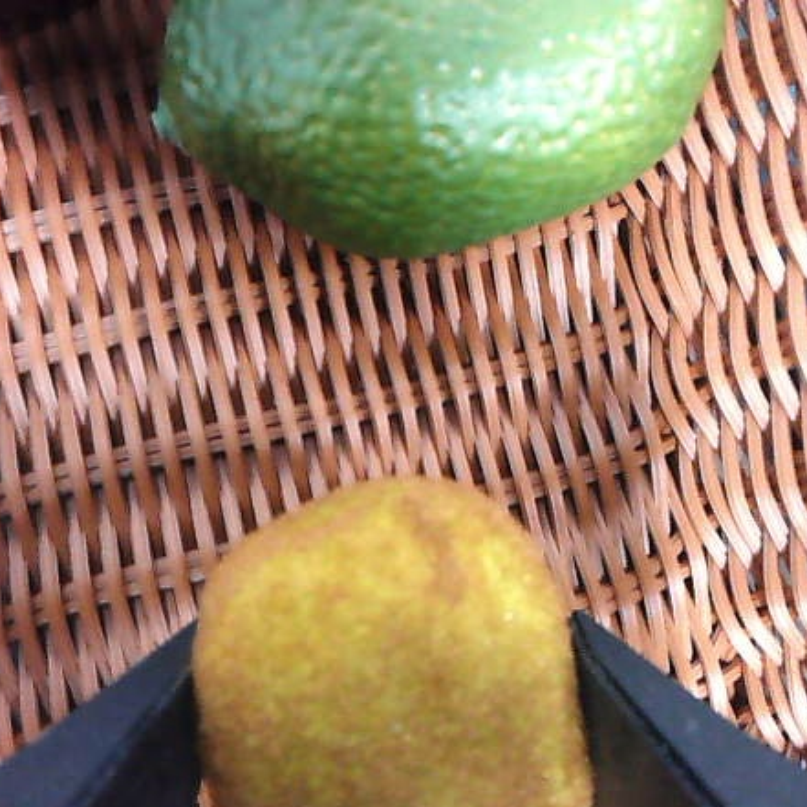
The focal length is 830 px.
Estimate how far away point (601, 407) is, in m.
0.158
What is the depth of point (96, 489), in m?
0.153
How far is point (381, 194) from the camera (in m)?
0.117
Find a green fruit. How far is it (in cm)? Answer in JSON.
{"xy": [399, 127], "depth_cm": 10.9}
